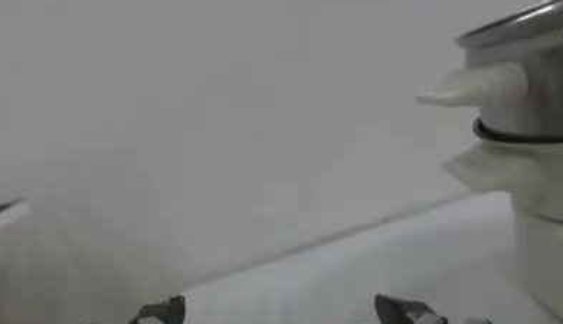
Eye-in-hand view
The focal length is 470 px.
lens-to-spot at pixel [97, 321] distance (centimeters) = 72.7
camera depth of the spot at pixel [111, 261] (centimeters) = 71.1
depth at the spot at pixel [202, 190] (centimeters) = 68.7
